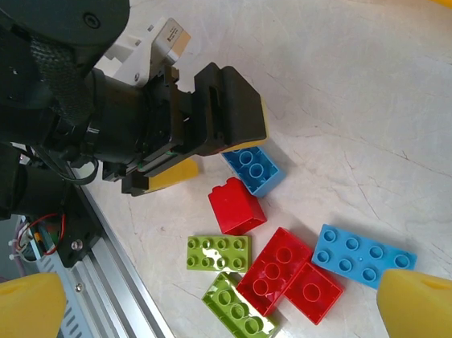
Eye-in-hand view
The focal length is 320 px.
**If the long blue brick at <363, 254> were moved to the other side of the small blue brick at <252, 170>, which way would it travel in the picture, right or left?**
Left.

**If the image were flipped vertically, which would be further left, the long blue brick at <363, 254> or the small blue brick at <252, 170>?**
The small blue brick.

